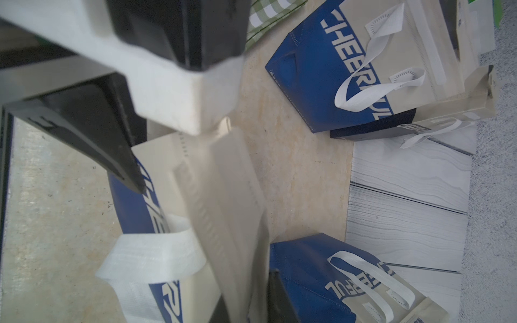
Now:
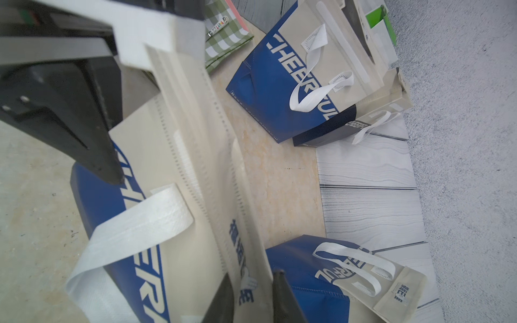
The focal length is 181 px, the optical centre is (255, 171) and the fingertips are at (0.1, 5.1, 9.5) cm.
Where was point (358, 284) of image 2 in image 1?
[369, 306]
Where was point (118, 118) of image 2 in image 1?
[142, 135]
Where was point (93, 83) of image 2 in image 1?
[115, 100]
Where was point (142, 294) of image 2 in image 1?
[163, 290]
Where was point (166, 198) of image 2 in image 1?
[182, 240]
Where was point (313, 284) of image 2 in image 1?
[321, 292]
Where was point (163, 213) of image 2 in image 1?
[177, 253]
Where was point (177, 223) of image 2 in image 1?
[189, 265]
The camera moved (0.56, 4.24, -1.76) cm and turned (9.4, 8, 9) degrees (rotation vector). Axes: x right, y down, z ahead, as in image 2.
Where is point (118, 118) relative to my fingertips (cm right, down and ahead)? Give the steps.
Same point in image 1: (142, 135)
Lens distortion: small
Without the rotation = (142, 135) rotated by (-9.4, -8, -9) degrees = (103, 185)
Disparity in y = 185 - 118 = 67 px
Pixels from centre = 185 - 171 = 14 px
Depth = (focal length * move down - pixels from centre * move ahead) / disparity = (181 * 4.24 - 14 * (-1.76)) / 67 = (767.44 - (-24.64)) / 67 = 792.08 / 67 = 11.8 cm
Right of the camera ~ -8.9 cm
Down from the camera ~ -3.2 cm
Offset = (right, down, depth) - fingertips = (-8.9, -3.2, 11.8) - (0.1, 5.1, 9.5) = (-9.0, -8.3, 2.3) cm
Would closing now pinch that exact spot? no
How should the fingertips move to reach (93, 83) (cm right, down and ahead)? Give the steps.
Same point in image 1: (115, 100)
Lens distortion: small
Without the rotation = (115, 100) rotated by (-9.4, -8, -9) degrees = (69, 152)
Disparity in y = 152 - 83 = 69 px
Pixels from centre = 152 - 171 = -19 px
Depth = (focal length * move down - pixels from centre * move ahead) / disparity = (181 * 4.24 - (-19) * (-1.76)) / 69 = (767.44 - 33.44) / 69 = 734 / 69 = 10.6 cm
Right of the camera ~ -9.5 cm
Down from the camera ~ -4.9 cm
Offset = (right, down, depth) - fingertips = (-9.5, -4.9, 10.6) - (0.1, 5.1, 9.5) = (-9.6, -10.0, 1.1) cm
Would closing now pinch that exact spot? no
